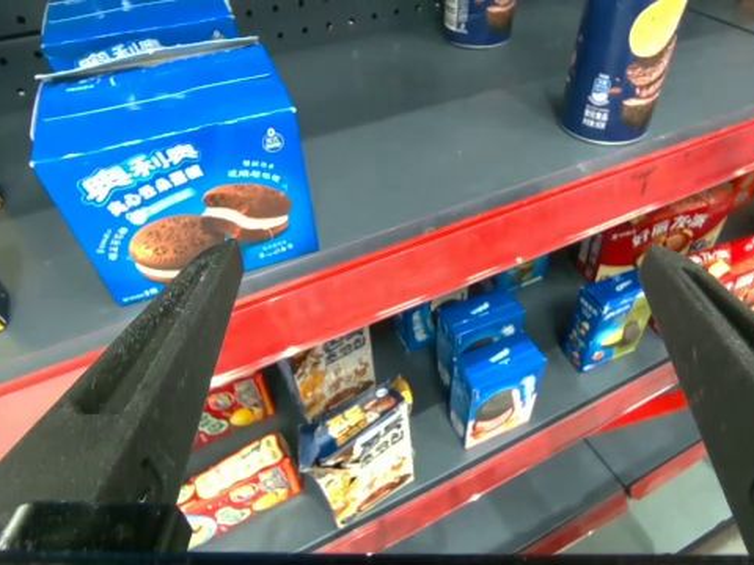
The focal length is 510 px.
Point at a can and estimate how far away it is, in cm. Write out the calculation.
Location: (625, 41)
Endpoints: (574, 54), (665, 78)
Size in pixels = sqrt((665 - 574)^2 + (78 - 54)^2) = 94 px
True size ≈ 6.1 cm
Distance = focal length * true size / size in pixels = 510 * 6.1 / 94 = 33.1 cm
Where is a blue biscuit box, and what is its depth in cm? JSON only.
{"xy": [611, 308], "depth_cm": 63.6}
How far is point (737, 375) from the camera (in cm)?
8.9
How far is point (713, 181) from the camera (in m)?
0.394
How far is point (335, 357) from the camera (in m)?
0.602
